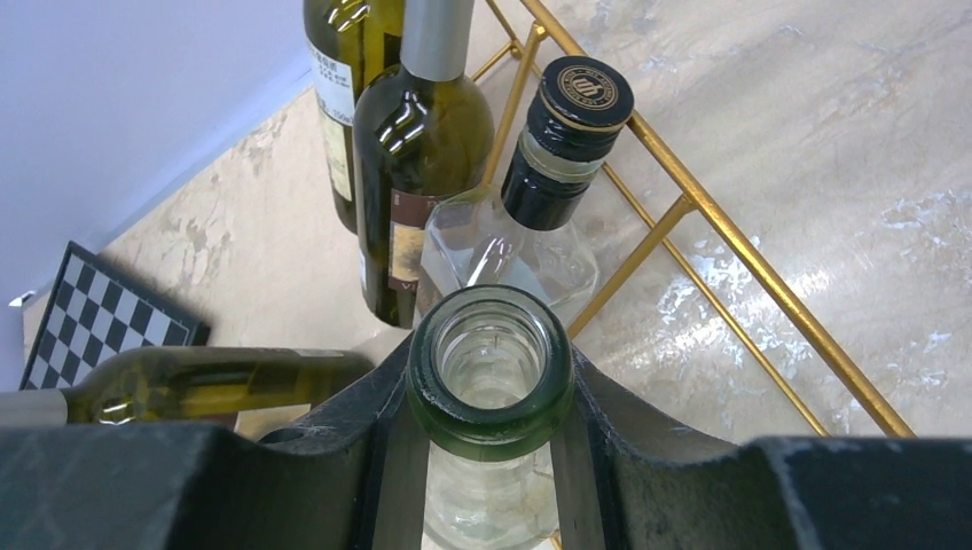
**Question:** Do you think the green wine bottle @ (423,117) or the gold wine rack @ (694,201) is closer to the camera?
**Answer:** The gold wine rack.

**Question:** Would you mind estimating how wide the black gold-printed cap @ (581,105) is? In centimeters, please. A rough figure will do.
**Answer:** 3 centimeters.

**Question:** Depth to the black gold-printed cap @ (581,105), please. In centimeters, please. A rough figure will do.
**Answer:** 14 centimeters.

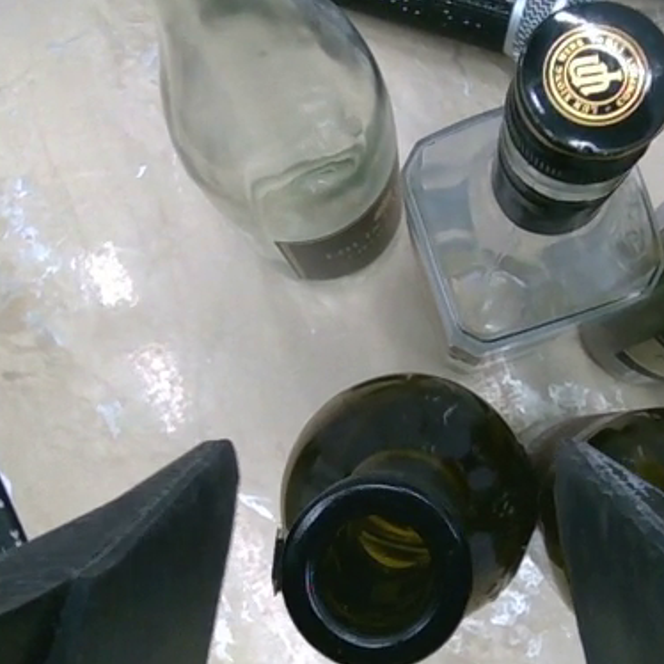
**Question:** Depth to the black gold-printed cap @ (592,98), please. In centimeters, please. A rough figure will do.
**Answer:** 13 centimeters.

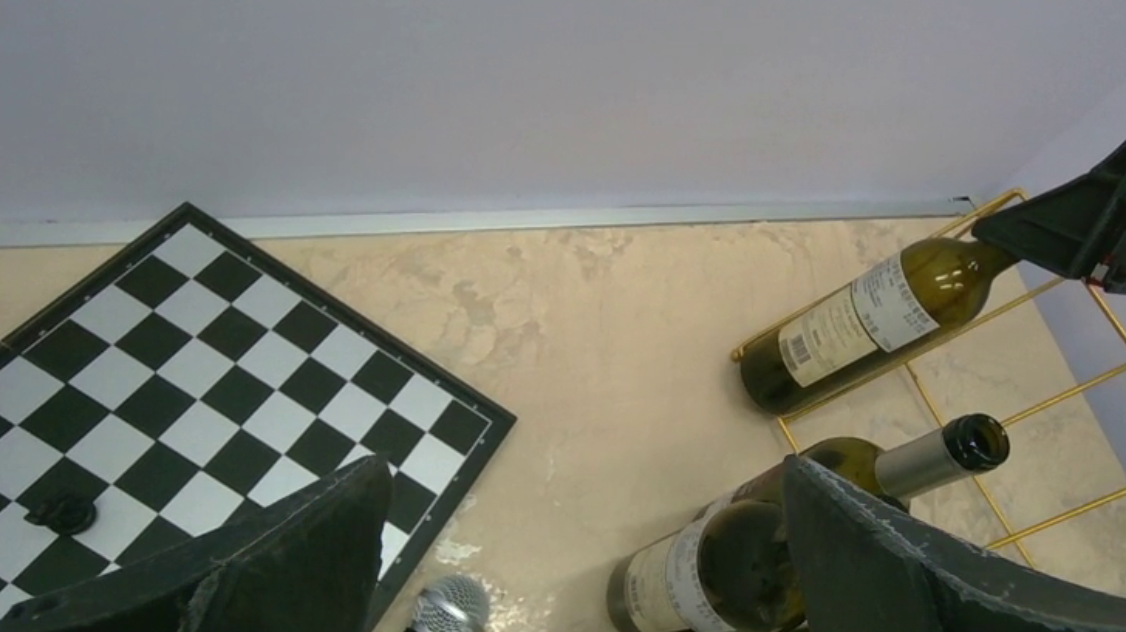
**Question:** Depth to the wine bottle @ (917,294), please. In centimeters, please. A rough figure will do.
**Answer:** 48 centimeters.

